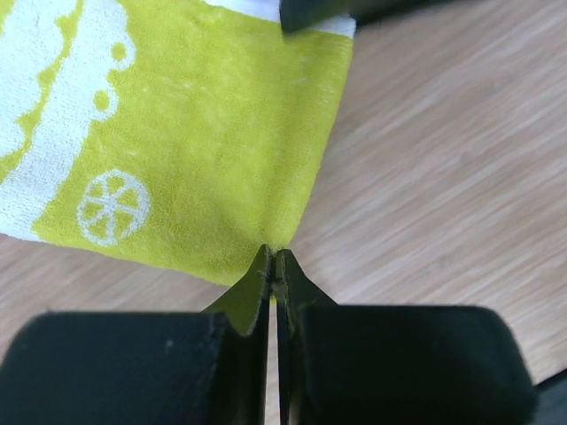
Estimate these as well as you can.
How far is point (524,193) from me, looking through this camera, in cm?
17.2cm
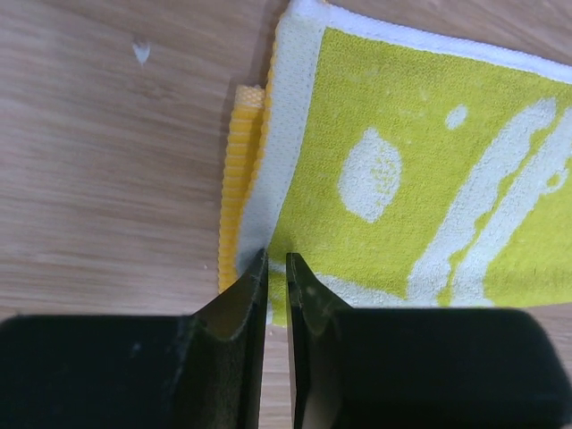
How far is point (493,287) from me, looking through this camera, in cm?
20.1cm
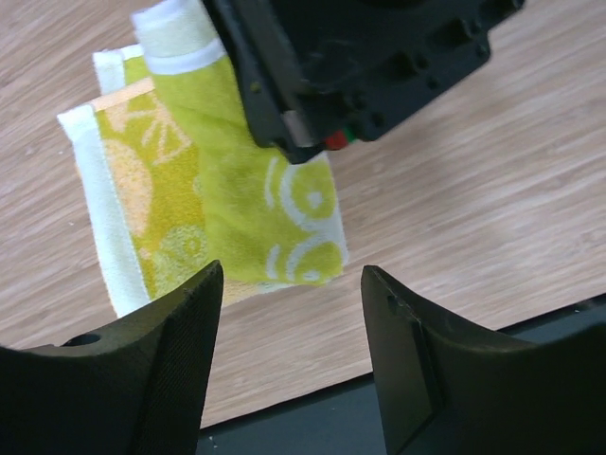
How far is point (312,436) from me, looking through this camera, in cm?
23.1cm
